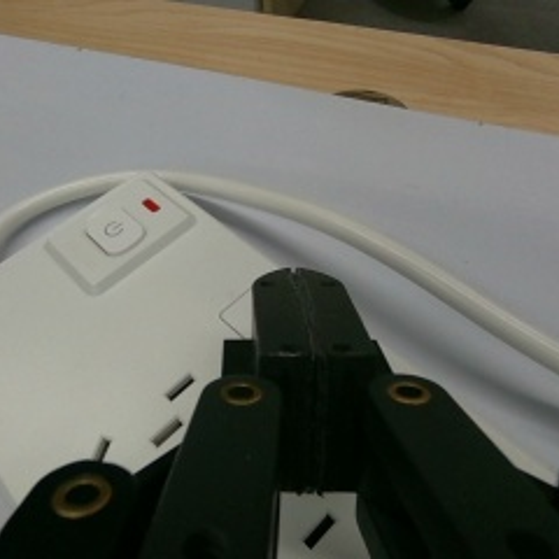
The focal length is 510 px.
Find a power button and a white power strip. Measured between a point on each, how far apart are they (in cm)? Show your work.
Power button: pixel (115, 231), depth ≈ 14.9 cm
White power strip: pixel (71, 345), depth ≈ 13.1 cm
Difference across the image ≈ 3.2 cm
Depth difference = 14.9 - 13.1 = 1.8 cm
Distance = √(difference across the image² + depth difference²) = √(3.2² + 1.8²) = 3.7 cm
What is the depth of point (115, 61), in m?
0.26
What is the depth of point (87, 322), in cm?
13.4
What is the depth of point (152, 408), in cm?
11.9
